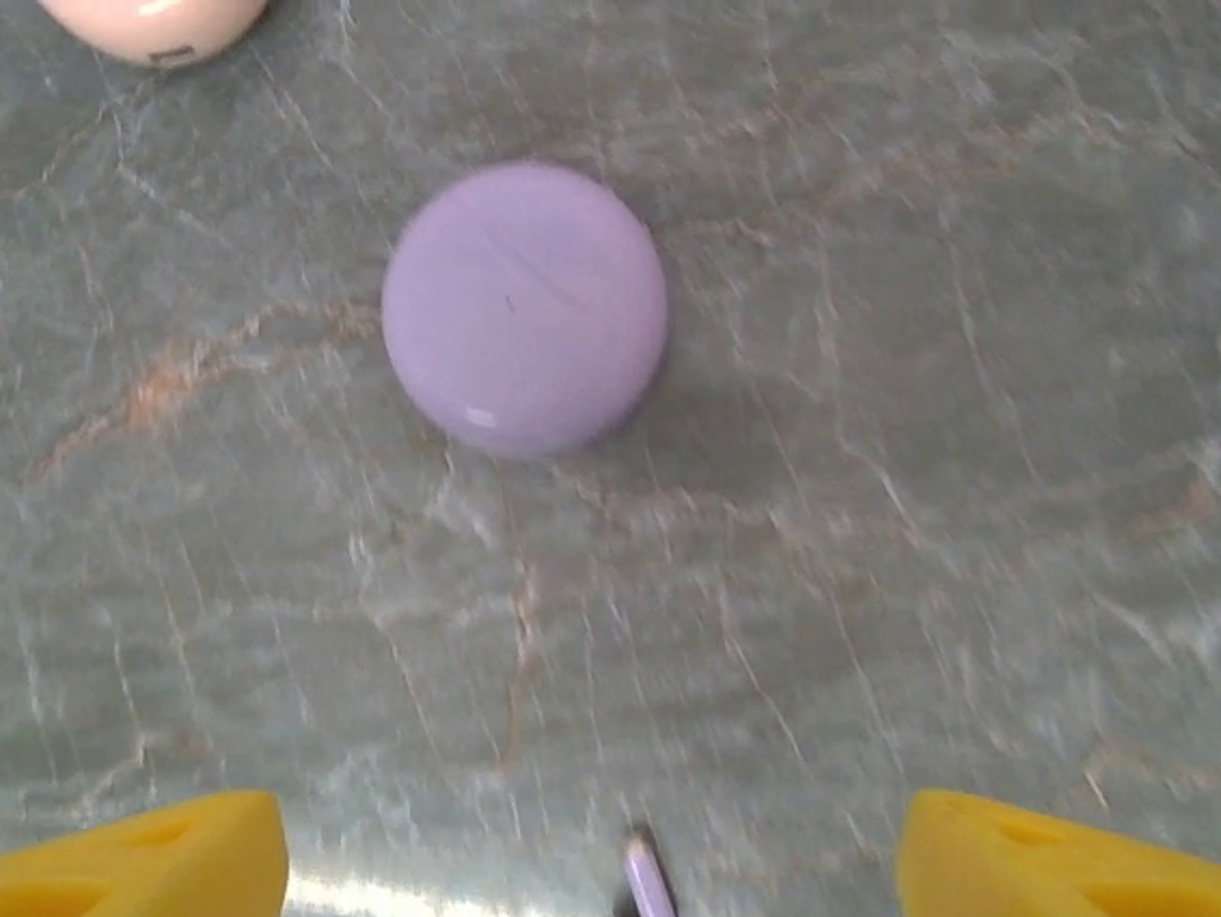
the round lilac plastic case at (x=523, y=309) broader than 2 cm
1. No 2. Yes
2. Yes
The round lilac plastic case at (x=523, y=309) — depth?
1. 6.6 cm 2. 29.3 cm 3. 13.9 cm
3. 13.9 cm
